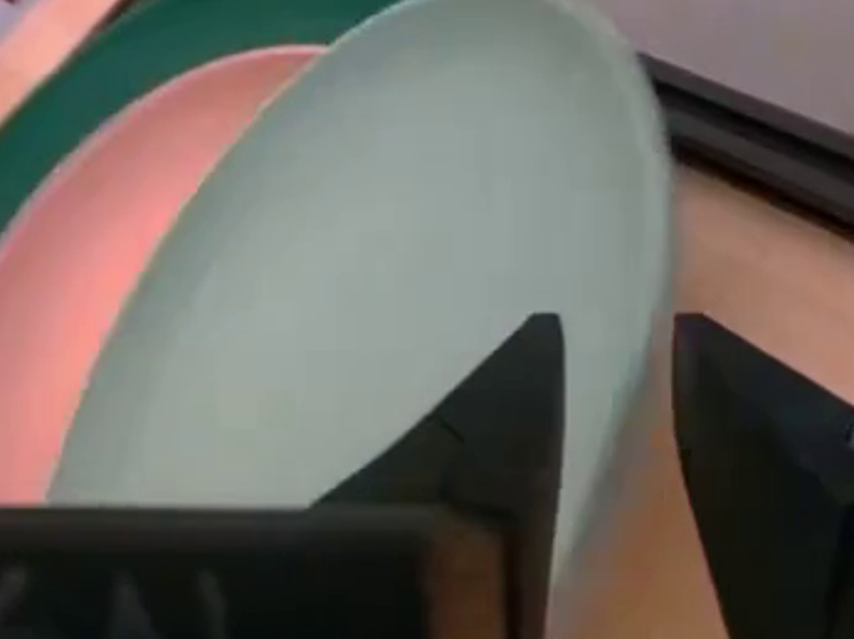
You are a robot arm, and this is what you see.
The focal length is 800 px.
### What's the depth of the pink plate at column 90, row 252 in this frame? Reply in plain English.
Estimated at 0.284 m.

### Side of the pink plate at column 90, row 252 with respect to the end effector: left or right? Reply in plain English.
Left, no doubt.

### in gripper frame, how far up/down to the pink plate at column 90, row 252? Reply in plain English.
It's 0.058 m down in the gripper's frame.

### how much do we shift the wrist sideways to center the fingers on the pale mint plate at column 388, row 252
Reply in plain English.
Close to 0.047 m to the left.

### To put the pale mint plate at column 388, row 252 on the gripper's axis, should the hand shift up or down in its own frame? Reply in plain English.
It's down in the gripper's frame.

